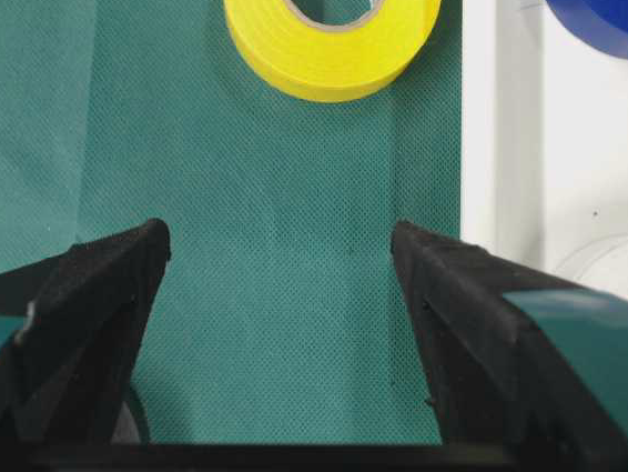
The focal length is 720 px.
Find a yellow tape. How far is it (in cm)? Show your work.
Location: (315, 61)
Edge pixels: (228, 20), (435, 20)
Size in pixels = 435 - 228 = 207 px
Real size ≈ 6.9 cm
Distance = focal length * real size / size in pixels = 720 * 6.9 / 207 = 24.0 cm
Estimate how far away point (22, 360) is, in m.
0.092
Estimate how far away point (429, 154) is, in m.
0.257
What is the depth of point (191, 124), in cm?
25.2
